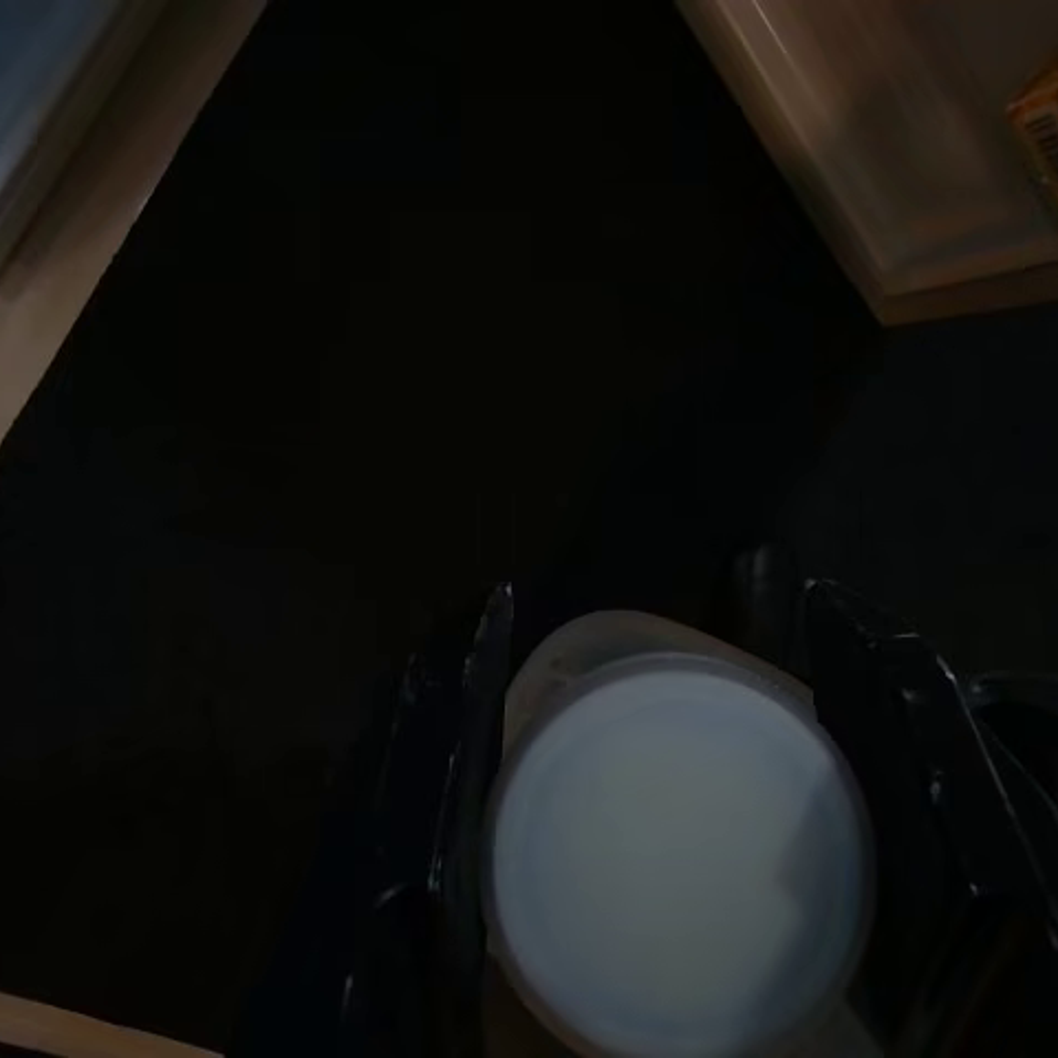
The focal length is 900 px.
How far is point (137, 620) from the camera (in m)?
0.580
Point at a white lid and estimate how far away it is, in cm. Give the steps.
Pixel: (677, 860)
Opposite edges: (483, 834), (871, 834)
Size in the image = 871 − 483 = 388 px
Actual size ≈ 3.4 cm
Distance = focal length × actual size / size in the image = 900 × 3.4 / 388 = 7.9 cm
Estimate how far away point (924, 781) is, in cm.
7.7
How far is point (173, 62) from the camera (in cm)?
56.1
